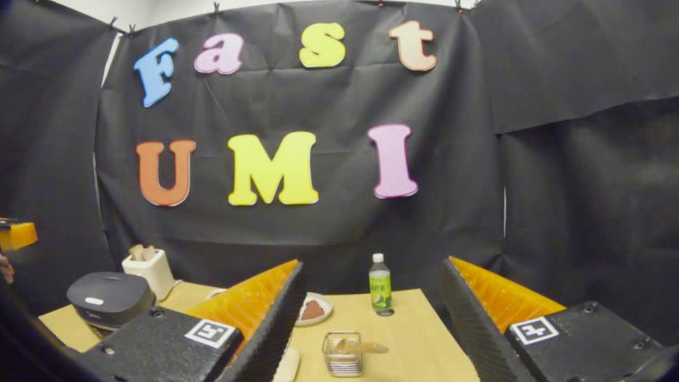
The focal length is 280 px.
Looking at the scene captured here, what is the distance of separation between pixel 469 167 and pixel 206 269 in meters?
1.170

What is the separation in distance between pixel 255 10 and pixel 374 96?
758mm

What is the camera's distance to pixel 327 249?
3.353 feet

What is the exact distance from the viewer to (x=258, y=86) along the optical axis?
101.4 cm

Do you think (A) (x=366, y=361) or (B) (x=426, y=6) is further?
(B) (x=426, y=6)

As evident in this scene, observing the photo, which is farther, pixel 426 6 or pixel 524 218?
pixel 426 6

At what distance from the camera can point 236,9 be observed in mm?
972

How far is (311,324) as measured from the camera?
0.710 meters

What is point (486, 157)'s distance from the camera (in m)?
0.984

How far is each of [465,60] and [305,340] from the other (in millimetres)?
1305

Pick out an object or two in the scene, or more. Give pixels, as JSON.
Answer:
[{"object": "cooker", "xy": [110, 300]}, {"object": "white dish", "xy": [287, 367]}]

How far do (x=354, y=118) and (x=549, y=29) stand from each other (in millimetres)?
838

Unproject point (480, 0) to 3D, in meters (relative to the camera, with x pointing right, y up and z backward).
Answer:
(0.654, 1.012, -0.876)

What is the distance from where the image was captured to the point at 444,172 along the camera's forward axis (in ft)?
3.326

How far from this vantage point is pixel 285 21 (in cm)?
98.5

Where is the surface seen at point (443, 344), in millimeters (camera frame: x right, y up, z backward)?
(234, -438, -543)

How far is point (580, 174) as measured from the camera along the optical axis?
1.977ft

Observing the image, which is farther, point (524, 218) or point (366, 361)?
point (524, 218)
